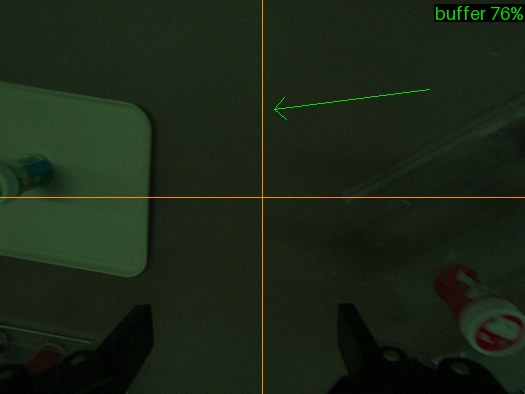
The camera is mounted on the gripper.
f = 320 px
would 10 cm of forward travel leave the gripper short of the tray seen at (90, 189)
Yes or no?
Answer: Yes
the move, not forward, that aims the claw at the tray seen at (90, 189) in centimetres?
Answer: 25.1 cm to the left, 2.6 cm up
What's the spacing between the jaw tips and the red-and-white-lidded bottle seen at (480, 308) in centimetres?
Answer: ~26.1 cm
